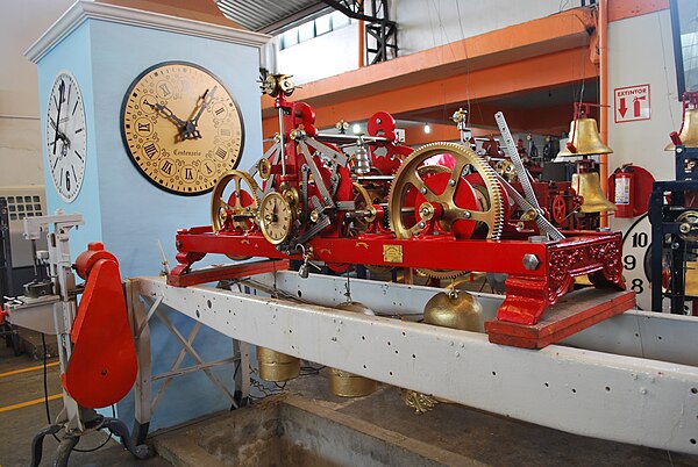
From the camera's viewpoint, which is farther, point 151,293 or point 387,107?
point 387,107

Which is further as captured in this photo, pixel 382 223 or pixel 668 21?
pixel 668 21

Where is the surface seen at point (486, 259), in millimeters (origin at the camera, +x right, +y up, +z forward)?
(396, -75, 1575)

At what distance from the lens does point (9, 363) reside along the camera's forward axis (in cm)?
553

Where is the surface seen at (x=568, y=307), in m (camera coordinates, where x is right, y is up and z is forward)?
(0.67, -0.23, 1.67)

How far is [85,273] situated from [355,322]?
1.78 metres

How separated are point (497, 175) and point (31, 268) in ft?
22.5

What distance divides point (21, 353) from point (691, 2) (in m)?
6.93

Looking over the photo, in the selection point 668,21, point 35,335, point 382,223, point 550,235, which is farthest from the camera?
point 35,335

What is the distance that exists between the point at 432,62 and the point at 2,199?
506cm

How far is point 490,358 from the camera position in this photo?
4.66ft

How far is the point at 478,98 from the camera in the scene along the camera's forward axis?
6383 mm

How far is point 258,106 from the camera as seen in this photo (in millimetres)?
3828

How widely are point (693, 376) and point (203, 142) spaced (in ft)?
9.95

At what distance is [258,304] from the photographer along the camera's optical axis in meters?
2.10

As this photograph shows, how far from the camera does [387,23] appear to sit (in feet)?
25.4

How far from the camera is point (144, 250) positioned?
3363 millimetres

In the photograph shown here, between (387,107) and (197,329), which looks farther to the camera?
(387,107)

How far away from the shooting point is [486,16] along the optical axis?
6324 millimetres

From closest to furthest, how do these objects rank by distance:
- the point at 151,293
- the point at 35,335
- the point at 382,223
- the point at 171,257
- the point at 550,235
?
the point at 550,235, the point at 382,223, the point at 151,293, the point at 171,257, the point at 35,335

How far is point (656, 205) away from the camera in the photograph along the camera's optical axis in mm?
3148

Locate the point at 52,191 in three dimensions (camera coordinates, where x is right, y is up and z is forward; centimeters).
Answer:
(-209, 30, 386)

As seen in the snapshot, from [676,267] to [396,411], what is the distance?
6.51ft
